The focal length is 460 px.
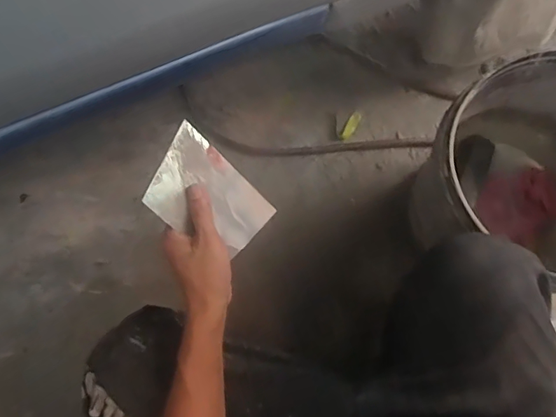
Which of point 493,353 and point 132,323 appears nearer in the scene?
point 493,353

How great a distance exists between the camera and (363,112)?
0.935m

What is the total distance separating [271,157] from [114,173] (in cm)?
31.2

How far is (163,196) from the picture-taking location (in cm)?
46.5

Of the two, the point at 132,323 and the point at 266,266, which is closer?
the point at 132,323

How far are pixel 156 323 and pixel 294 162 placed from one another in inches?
18.98

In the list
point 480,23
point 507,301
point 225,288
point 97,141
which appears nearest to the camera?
point 507,301

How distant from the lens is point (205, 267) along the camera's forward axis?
45.6 cm

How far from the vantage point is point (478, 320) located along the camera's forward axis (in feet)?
1.391

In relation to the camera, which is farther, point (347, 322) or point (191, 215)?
point (347, 322)

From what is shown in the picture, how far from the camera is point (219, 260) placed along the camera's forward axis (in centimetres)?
46.6

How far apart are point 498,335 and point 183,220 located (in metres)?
0.321

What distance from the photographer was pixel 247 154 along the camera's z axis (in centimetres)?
91.5

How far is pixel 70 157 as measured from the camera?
89.1 centimetres

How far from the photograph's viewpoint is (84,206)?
2.972 feet

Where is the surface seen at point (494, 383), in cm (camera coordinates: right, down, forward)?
(19.6, 15.9, 41.4)

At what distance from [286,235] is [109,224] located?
1.140ft

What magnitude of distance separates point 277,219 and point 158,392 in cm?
42.8

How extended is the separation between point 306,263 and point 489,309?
426 millimetres

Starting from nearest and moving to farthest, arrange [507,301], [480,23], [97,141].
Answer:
[507,301] < [480,23] < [97,141]

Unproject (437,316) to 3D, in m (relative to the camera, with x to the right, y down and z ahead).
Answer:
(0.154, 0.105, 0.443)

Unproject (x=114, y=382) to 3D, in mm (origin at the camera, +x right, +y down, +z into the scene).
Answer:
(-169, 179, 472)

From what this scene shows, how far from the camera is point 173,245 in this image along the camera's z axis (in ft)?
1.507
